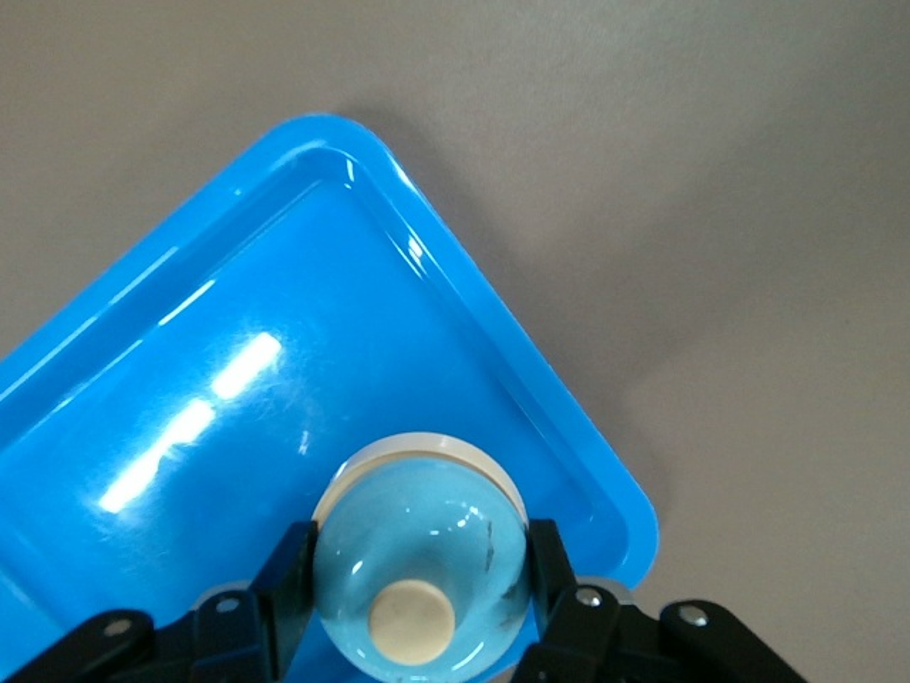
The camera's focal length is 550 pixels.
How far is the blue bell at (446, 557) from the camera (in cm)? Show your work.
Real size ~ 5.3 cm
Endpoints: (313, 557), (526, 557)
Size in the image = 526 - 313 = 213 px
Distance = focal length * real size / size in the image = 550 * 5.3 / 213 = 13.7 cm
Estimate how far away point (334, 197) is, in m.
0.256
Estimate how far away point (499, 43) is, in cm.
24.6
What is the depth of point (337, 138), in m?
0.224
